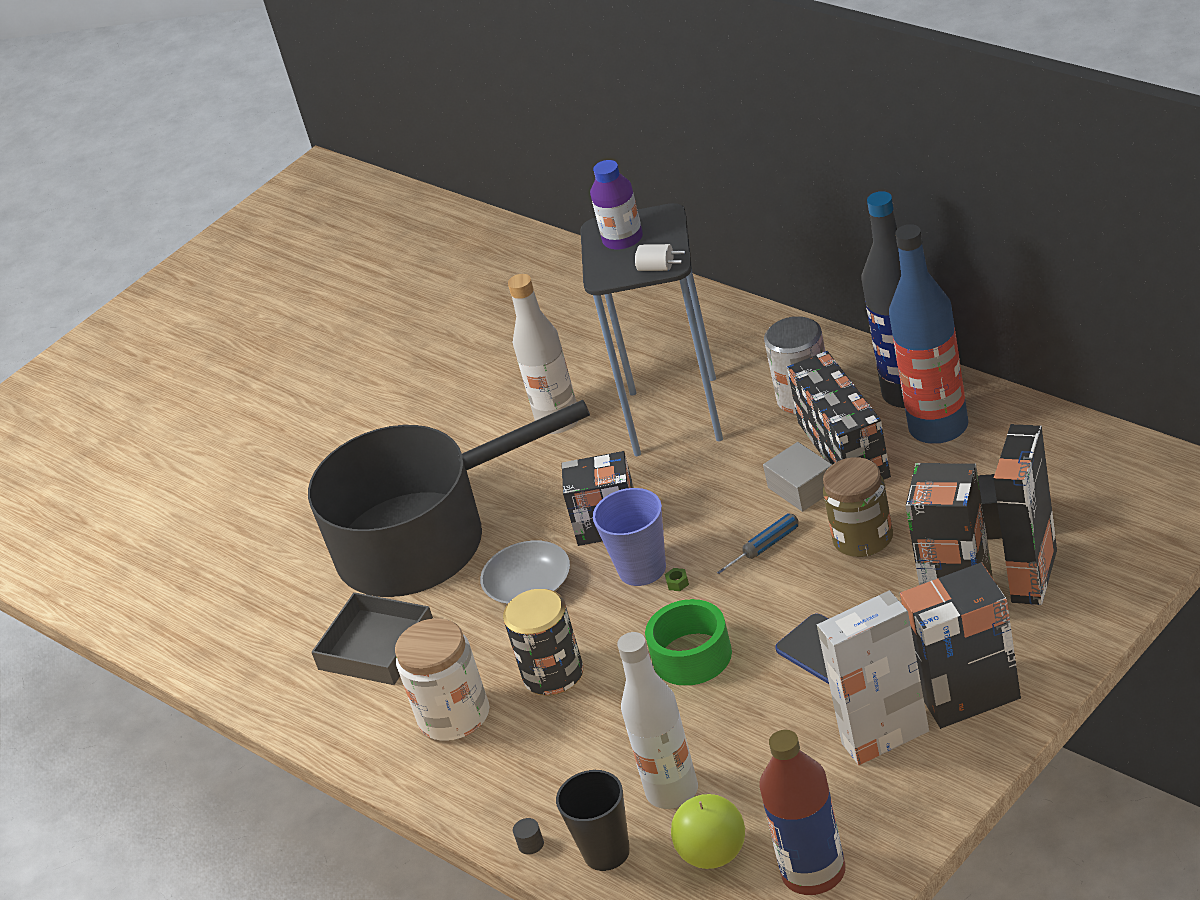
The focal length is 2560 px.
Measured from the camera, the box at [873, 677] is 2.76m away.
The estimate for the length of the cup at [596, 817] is 0.11m.
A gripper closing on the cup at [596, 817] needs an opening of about 0.06m.
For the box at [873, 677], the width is 0.10m.
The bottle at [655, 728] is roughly 0.06m across.
